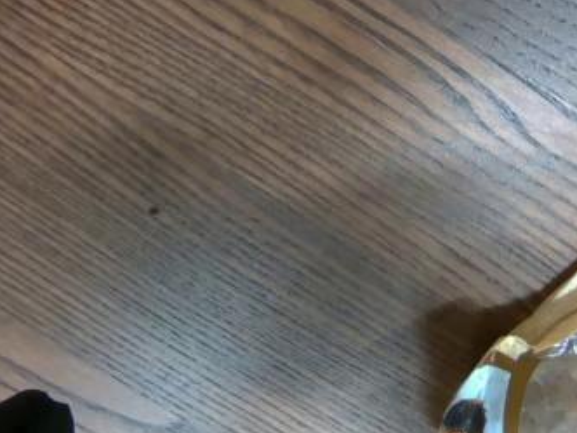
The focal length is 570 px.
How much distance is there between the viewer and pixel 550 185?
17.6 centimetres

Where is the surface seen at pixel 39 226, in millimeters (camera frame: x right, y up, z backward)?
(-87, -4, -205)

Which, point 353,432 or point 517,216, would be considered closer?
point 517,216

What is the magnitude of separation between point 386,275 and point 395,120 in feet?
0.170

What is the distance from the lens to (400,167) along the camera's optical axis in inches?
7.17

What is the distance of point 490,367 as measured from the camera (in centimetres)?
16.3

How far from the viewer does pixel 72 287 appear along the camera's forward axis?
0.684 ft

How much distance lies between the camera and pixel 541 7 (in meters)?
0.166

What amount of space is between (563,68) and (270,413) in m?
0.155

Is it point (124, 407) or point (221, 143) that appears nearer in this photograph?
point (221, 143)

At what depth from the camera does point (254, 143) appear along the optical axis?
0.188 meters

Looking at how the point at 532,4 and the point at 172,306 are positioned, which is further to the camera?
the point at 172,306

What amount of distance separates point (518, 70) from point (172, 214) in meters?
0.122

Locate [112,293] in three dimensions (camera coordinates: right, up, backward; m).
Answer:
(-0.063, -0.027, -0.207)

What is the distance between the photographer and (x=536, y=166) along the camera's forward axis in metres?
0.176

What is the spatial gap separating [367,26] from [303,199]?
2.30 inches

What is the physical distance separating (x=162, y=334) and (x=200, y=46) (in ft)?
0.332

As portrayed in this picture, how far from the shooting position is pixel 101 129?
19.4 centimetres

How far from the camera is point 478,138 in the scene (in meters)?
0.177

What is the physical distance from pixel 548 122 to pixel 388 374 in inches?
3.98

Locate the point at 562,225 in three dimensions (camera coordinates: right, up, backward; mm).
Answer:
(90, -3, -178)
